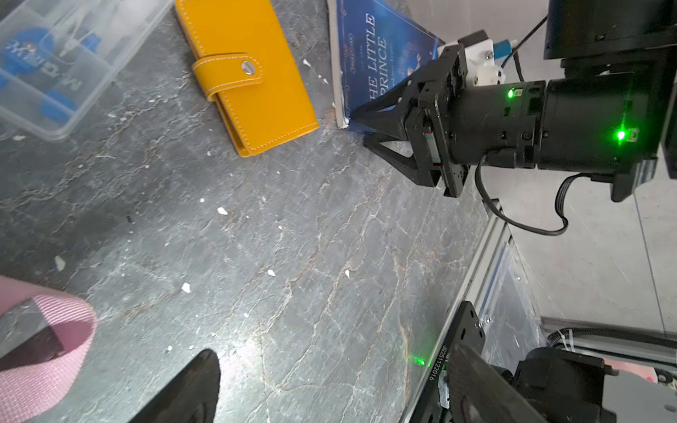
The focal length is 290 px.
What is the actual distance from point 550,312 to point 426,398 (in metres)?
0.438

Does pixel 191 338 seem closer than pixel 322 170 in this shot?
Yes

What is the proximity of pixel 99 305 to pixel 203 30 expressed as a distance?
6.58 inches

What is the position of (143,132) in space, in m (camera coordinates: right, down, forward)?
(-0.119, -0.046, 0.176)

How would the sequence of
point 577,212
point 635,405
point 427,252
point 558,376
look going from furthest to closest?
point 577,212
point 427,252
point 558,376
point 635,405

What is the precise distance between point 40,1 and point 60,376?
0.554ft

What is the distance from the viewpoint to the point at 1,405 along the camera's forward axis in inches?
5.14

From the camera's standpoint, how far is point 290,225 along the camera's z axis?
0.784 feet

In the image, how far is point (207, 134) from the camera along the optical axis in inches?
7.97

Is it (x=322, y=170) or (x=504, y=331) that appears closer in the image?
(x=322, y=170)

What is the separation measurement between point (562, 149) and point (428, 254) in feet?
0.684

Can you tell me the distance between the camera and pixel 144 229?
0.564ft

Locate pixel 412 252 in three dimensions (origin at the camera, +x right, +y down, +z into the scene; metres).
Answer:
(0.088, 0.044, 0.349)

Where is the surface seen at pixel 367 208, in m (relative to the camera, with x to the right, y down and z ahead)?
(0.030, -0.004, 0.303)

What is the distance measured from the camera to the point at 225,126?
0.211m

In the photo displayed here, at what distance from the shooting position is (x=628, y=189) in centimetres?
17.5

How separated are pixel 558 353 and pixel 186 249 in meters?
0.333

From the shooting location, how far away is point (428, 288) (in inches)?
14.23

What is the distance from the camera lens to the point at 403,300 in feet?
1.072

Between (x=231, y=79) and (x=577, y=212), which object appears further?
(x=577, y=212)

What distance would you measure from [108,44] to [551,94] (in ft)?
0.855

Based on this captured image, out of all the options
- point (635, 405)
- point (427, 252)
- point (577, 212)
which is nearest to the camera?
point (635, 405)

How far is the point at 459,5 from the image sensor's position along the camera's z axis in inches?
16.67
